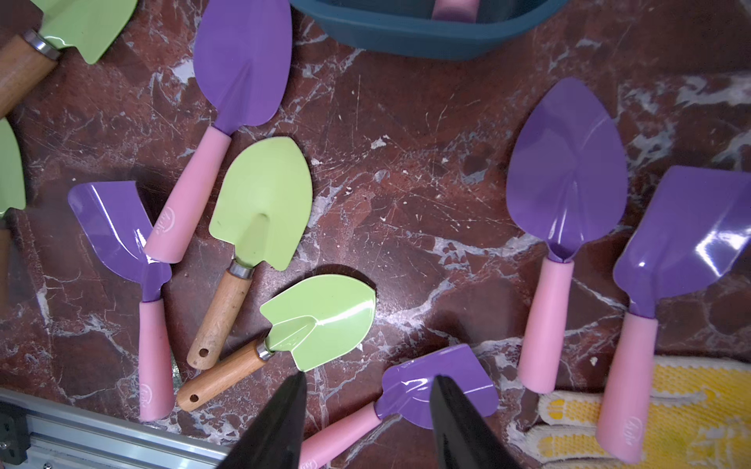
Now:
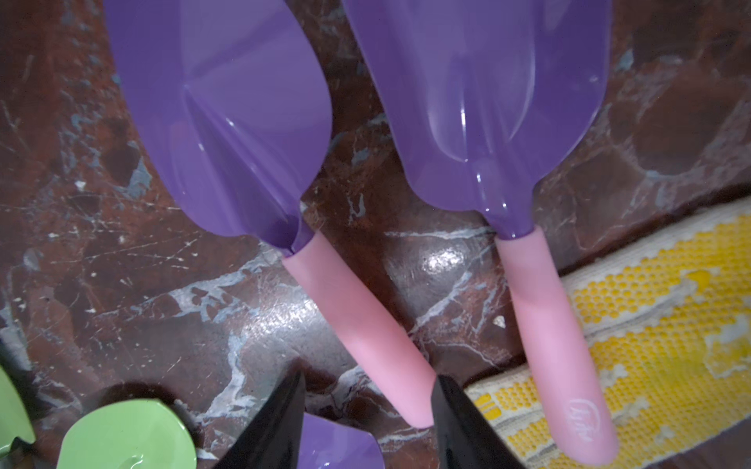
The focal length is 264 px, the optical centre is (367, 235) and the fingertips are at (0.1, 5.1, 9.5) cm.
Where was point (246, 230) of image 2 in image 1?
[552, 240]
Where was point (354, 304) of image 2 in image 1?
[563, 305]
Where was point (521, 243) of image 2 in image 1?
[645, 321]
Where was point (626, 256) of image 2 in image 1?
[682, 360]
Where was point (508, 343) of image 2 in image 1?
[589, 377]
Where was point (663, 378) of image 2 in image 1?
[661, 445]
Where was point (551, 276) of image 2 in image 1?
[652, 346]
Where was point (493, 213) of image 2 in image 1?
[635, 299]
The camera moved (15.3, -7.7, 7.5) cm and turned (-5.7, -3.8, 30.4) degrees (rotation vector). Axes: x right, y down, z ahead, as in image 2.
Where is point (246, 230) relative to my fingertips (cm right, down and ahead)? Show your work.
Match in image 1: (552, 240)
Lens distortion: small
Without the rotation = (552, 240) rotated by (5.7, 3.8, -30.4) degrees = (551, 108)
Shift in x = 551 - 246 = 305 px
Pixels from centre = 551 - 367 = 184 px
Depth = (focal length * move right - pixels from centre * move ahead) / shift = (264 * 15.3 - 184 * 7.5) / 305 = (4039.2 - 1380) / 305 = 2659.2 / 305 = 8.7 cm
Right of the camera = (x - centre x) * depth / focal length = (246 - 367) * 8.7 / 264 = -4.0 cm
Down from the camera = (y - centre y) * depth / focal length = (230 - 235) * 8.7 / 264 = -0.2 cm
From the fingertips = (right, down, depth) - fingertips = (-4.0, -0.2, 8.7) - (0.1, 5.1, 9.5) = (-4.1, -5.3, -0.8) cm
Would closing now pinch that exact spot? no
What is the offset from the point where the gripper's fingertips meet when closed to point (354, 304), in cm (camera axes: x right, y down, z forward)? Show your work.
Match in image 1: (563, 305)
Lens distortion: small
Without the rotation = (563, 305) rotated by (5.7, 3.8, -30.4) degrees = (593, 163)
Shift in x = 593 - 354 = 239 px
Pixels from centre = 593 - 367 = 226 px
Depth = (focal length * move right - pixels from centre * move ahead) / shift = (264 * 15.3 - 226 * 7.5) / 239 = (4039.2 - 1695) / 239 = 2344.2 / 239 = 9.8 cm
Right of the camera ≈ -0.5 cm
Down from the camera ≈ 2.4 cm
From the fingertips = (right, down, depth) - fingertips = (-0.5, 2.4, 9.8) - (0.1, 5.1, 9.5) = (-0.6, -2.7, 0.3) cm
Would closing now pinch that exact spot? no
